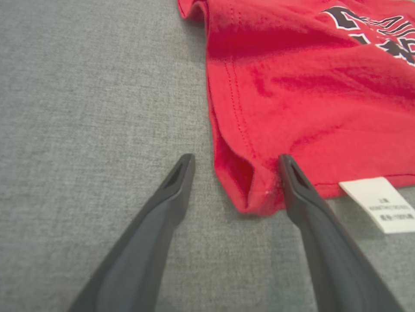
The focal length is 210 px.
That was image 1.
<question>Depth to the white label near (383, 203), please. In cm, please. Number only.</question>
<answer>8.7</answer>
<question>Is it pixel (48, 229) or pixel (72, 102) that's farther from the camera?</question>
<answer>pixel (72, 102)</answer>
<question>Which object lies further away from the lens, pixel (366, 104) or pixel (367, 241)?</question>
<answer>pixel (366, 104)</answer>
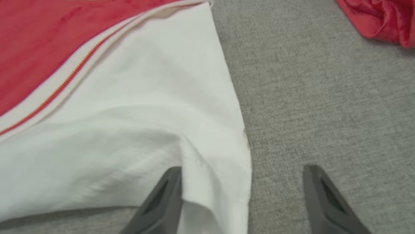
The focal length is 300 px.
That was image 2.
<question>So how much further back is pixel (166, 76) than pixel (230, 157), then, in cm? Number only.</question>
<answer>2.4</answer>
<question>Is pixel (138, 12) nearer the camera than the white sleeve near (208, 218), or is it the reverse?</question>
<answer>white sleeve near (208, 218)</answer>
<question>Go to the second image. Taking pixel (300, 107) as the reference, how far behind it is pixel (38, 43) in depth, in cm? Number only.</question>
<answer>5.4</answer>
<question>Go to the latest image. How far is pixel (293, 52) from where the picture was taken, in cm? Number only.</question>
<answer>15.8</answer>
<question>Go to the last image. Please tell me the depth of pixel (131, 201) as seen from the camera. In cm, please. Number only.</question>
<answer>11.2</answer>
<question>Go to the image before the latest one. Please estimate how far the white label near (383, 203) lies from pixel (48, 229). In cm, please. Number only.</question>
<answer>13.8</answer>
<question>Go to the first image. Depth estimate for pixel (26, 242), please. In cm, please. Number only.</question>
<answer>7.9</answer>
